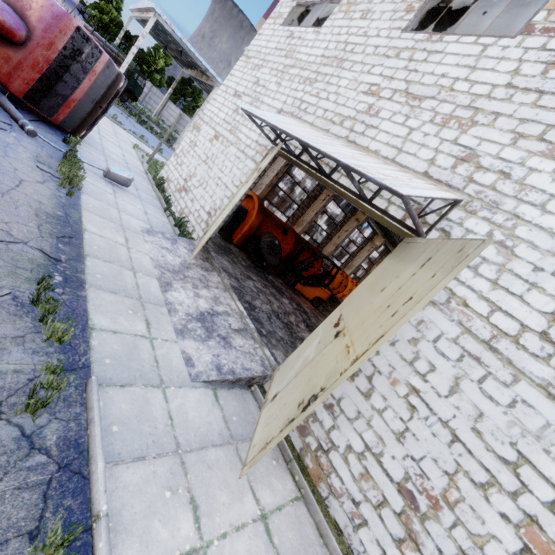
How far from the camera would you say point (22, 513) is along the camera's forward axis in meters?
2.26

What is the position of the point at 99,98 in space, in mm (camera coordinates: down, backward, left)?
(-6504, -10078, 6472)

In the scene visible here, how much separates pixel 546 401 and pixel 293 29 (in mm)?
13262

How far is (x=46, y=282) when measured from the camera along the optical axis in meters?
4.04

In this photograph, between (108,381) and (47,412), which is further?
(108,381)

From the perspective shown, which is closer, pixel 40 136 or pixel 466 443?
pixel 466 443

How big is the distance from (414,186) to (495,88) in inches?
113

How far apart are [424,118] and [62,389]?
776 cm

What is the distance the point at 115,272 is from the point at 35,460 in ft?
12.2

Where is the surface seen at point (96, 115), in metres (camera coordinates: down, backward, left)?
(-5.95, -10.21, 6.65)

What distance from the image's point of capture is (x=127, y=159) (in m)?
13.0

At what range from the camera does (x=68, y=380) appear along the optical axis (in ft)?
11.0

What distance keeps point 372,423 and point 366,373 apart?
0.80 metres

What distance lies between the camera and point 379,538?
4.09 meters

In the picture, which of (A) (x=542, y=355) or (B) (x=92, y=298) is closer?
(A) (x=542, y=355)

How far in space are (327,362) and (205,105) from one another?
32266mm

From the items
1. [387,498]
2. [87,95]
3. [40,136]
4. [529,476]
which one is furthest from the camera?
[87,95]

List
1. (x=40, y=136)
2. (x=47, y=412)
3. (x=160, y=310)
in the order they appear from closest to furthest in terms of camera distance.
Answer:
(x=47, y=412)
(x=160, y=310)
(x=40, y=136)

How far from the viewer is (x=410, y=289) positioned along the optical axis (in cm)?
332

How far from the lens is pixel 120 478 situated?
2928 mm

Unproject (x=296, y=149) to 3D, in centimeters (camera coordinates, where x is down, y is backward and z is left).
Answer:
(-373, -809, -54)

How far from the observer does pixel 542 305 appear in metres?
3.85

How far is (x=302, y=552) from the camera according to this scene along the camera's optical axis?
12.1ft
